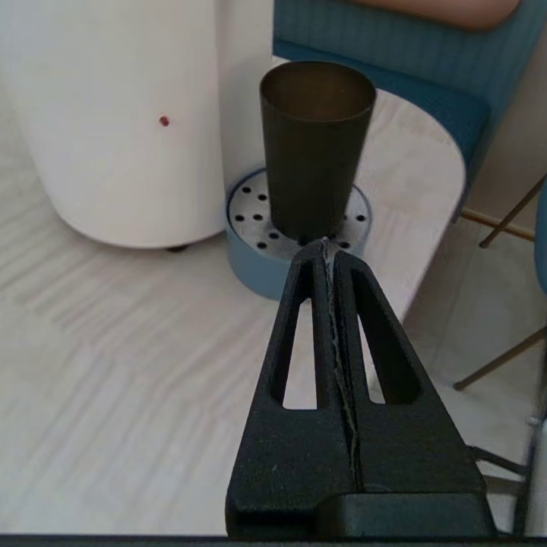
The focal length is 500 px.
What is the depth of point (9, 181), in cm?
49.0
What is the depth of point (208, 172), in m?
0.380
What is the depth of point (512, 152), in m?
1.315
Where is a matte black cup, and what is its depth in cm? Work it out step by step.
Pixel: (318, 96)
Edges: (316, 61), (326, 235)
Apparent span = sqrt((326 - 316)^2 + (235 - 61)^2) = 174 px
Physical span: about 12.4 cm
Depth = focal length * physical span / apparent span = 500 * 12.4 / 174 = 35.6 cm
